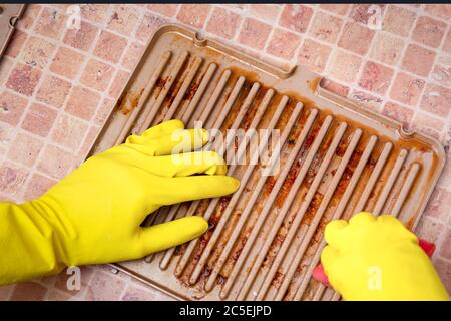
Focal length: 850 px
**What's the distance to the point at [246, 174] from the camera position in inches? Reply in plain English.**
Judging by eye, the point at [246, 174] is 32.1 inches from the camera.

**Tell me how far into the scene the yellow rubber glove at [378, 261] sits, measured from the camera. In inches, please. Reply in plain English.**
Measured from the camera, the yellow rubber glove at [378, 261] is 29.0 inches away.

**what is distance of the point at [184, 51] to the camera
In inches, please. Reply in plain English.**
The camera sees the point at [184, 51] at a depth of 33.1 inches.

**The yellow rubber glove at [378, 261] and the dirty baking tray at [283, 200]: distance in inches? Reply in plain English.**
The yellow rubber glove at [378, 261] and the dirty baking tray at [283, 200] sit about 4.8 inches from each other.

